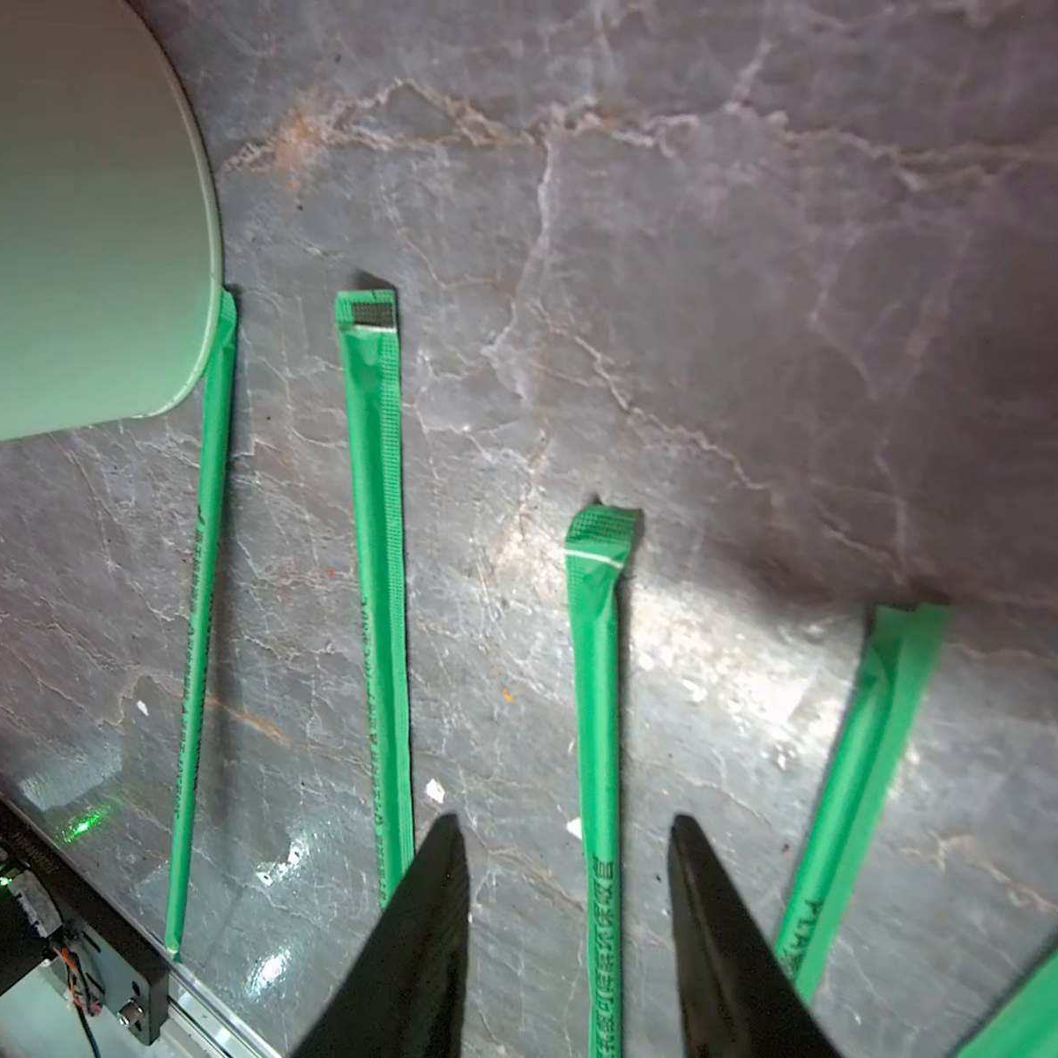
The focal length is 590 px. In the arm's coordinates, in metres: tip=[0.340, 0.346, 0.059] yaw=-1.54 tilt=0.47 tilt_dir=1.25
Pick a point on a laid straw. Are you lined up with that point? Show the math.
Laid straw: pixel (594, 696)
Spot straight below the gripper: (661, 699)
Gap right in the picture ~ -0.014 m
Gap up in the picture ~ 0.000 m
Picture right, in the arm's axes = (cos(yaw), sin(yaw)) = (cos(-1.54), sin(-1.54)) = (0.031, -1.000)
Picture up, in the arm's axes = (-sin(yaw), cos(yaw)) = (1.000, 0.031)
Move = gap right * picture right + gap up * picture up = -0.014 * (0.031, -1.000) + 0.000 * (1.000, 0.031) = (0.000, 0.014) m
Target = tip + move = (0.340, 0.346) + (0.000, 0.014) = (0.340, 0.360) m
Distance to move = sqrt(0.000**2 + 0.014**2) = 0.014 m
Lined up (within 0.02 m)? 0.014 < 0.02, so yes
